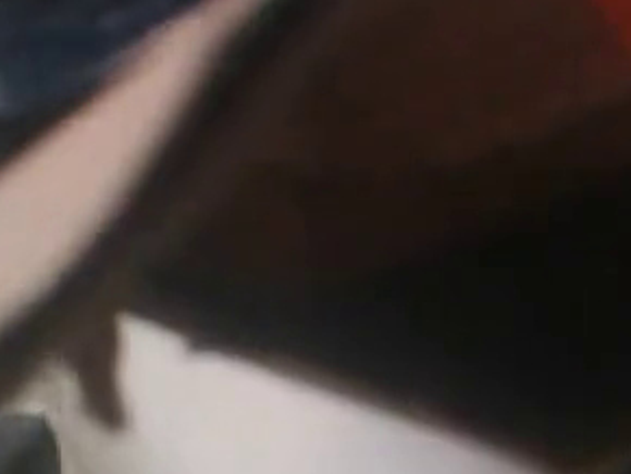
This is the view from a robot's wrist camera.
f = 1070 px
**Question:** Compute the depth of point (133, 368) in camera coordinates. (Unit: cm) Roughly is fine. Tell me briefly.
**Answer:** That's 21 centimeters.

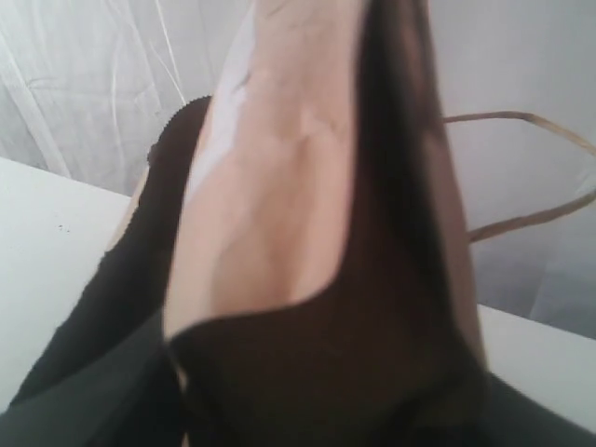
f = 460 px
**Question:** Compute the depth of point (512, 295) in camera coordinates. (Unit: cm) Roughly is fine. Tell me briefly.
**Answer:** That's 48 centimeters.

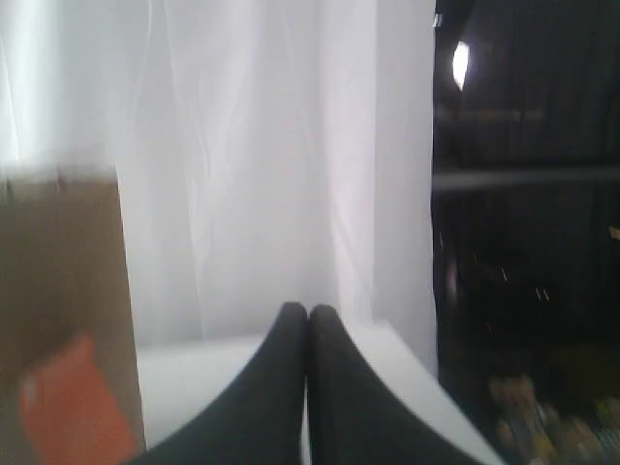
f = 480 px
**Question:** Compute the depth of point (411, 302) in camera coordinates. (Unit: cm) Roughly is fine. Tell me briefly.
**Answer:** That's 83 centimeters.

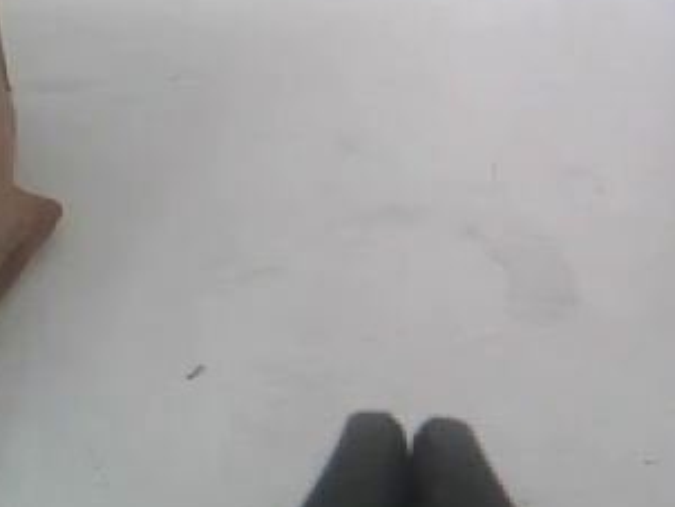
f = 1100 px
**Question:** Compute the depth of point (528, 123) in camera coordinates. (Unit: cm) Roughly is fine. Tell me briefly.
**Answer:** That's 46 centimeters.

